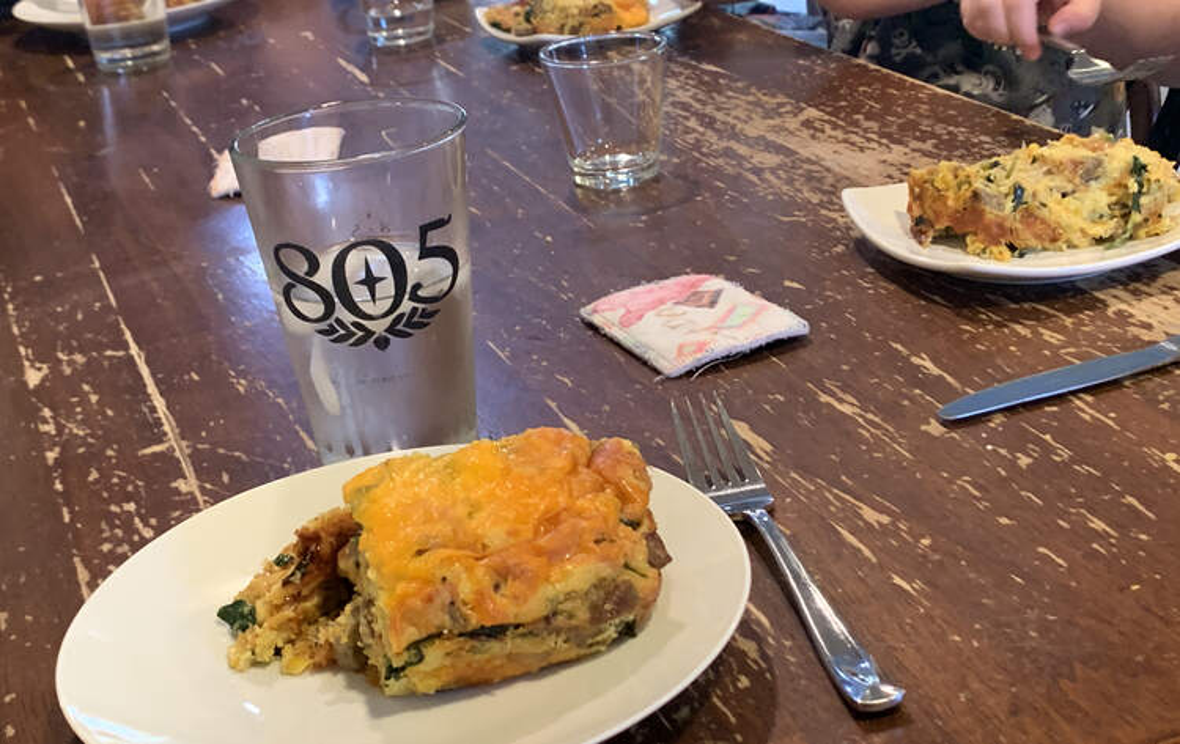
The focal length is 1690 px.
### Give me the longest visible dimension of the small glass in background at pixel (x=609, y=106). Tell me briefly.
0.093 meters or so.

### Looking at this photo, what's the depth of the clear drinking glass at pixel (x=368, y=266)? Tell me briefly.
Its depth is about 0.650 meters.

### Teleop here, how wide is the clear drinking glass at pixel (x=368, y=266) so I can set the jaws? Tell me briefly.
roughly 0.078 meters

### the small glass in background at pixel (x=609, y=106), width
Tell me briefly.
The small glass in background at pixel (x=609, y=106): about 0.065 meters.

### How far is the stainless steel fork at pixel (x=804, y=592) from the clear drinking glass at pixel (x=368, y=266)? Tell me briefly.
Best guess: 0.206 meters.

